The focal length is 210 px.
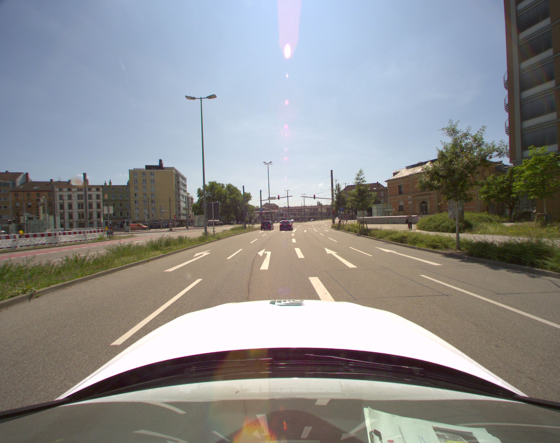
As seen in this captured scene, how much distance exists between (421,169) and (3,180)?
12371 centimetres

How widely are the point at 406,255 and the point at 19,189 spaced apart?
119 m

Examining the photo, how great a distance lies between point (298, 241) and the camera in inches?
590

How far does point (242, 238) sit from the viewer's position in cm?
1826

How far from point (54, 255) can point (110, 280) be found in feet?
34.0

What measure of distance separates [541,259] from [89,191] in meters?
107

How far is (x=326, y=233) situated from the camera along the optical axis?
75.4 feet

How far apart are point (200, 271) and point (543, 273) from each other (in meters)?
9.47

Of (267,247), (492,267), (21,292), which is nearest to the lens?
(21,292)

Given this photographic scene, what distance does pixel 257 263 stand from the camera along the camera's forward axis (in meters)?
7.63

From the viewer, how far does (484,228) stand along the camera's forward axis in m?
14.1

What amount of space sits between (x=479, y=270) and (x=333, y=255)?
181 inches

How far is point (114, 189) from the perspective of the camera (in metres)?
79.2

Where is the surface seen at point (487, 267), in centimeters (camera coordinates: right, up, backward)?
(628, -142, -648)

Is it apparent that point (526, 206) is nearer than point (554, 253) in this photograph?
No

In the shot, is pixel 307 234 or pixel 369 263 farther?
pixel 307 234

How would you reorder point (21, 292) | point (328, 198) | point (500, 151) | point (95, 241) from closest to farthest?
point (21, 292) < point (500, 151) < point (95, 241) < point (328, 198)

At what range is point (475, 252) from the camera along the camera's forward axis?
7.61 metres

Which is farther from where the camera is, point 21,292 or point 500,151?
point 500,151

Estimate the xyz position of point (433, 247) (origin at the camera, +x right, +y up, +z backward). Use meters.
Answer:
(7.20, -1.29, -10.06)

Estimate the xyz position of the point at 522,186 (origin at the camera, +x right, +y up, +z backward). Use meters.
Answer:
(15.85, 2.22, -13.92)

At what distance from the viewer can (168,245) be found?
12912 mm

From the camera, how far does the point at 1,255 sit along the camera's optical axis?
12.8m
